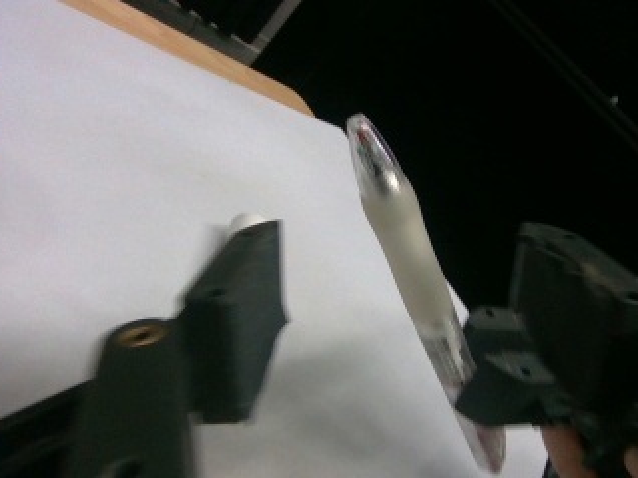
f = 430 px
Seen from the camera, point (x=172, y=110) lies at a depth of thirty-three centimetres.
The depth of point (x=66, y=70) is twenty-eight centimetres.
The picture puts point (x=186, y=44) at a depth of forty-seven centimetres.
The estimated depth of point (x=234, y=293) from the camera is eight centimetres.
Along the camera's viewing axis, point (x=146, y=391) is six centimetres out.
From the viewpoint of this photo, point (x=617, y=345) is six centimetres away.
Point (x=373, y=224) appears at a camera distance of nine centimetres.
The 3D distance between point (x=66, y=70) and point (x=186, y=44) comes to twenty-two centimetres.
